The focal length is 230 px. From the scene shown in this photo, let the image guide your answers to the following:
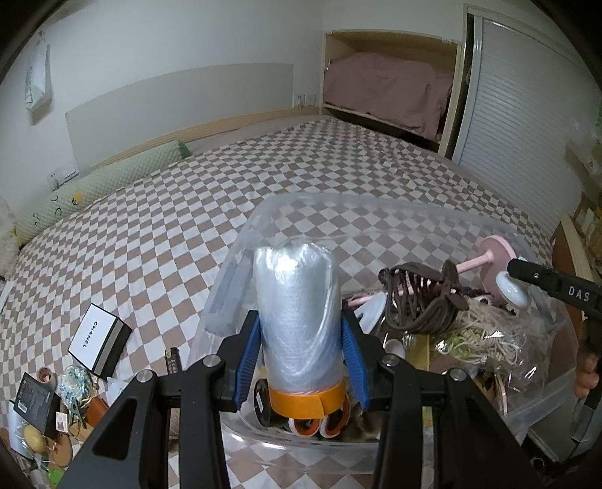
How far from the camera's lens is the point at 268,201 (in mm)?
256

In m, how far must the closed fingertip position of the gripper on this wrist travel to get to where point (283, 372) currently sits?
0.04

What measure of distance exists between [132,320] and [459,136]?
1.29 m

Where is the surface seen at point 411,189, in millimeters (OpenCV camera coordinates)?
(372, -225, 671)

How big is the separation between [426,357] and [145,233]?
2.086 feet

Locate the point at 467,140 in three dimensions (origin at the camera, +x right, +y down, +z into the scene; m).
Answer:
(0.756, -0.524, 0.724)

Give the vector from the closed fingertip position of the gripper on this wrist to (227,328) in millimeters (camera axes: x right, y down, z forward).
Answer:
(-54, 19, 33)

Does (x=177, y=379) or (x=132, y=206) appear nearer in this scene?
(x=177, y=379)

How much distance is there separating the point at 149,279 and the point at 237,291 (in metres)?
0.34

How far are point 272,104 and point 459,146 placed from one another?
3.234 ft

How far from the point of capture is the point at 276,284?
105 mm

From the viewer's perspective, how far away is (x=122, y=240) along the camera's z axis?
48.8 cm

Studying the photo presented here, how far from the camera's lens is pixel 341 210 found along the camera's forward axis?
26.6cm

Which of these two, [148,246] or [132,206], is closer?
[148,246]

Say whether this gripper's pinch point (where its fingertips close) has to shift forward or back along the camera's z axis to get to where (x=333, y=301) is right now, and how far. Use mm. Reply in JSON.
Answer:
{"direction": "back", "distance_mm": 23}

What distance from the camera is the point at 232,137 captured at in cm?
96.1

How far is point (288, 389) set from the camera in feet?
0.32

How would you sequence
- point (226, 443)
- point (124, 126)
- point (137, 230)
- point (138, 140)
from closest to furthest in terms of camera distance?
point (226, 443)
point (137, 230)
point (124, 126)
point (138, 140)

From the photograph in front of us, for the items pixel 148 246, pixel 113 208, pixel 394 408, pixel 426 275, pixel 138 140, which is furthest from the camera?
pixel 138 140

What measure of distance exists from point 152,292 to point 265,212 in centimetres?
30.8

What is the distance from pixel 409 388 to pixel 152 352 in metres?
0.39

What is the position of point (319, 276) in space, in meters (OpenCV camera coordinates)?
(0.010, 0.009, 0.106)

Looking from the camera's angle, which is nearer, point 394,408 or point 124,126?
point 394,408

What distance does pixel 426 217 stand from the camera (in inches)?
10.06

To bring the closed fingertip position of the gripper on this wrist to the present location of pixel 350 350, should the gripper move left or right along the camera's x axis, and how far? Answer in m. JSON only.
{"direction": "right", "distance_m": 0.023}

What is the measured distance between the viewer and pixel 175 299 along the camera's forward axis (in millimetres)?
380

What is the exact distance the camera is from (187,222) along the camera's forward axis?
21.20 inches
